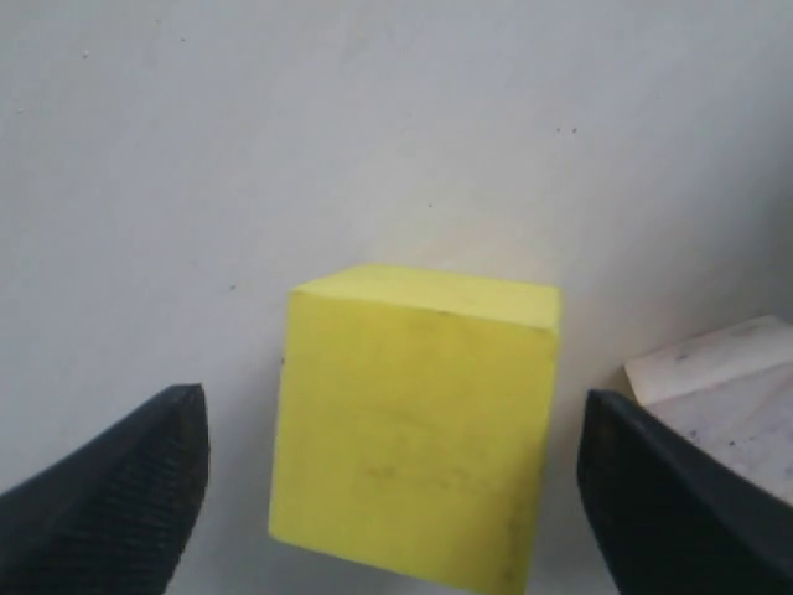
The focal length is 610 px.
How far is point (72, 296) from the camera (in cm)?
22.3
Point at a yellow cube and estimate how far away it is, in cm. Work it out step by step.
Pixel: (416, 381)
Opposite edges: (280, 409), (544, 443)
Apparent span = sqrt((544 - 280)^2 + (443 - 409)^2) = 266 px
Physical span: about 5.6 cm
Distance from the camera = focal length * physical span / apparent span = 610 * 5.6 / 266 = 12.8 cm
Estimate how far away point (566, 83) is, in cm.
17.2
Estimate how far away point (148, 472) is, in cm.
9.3
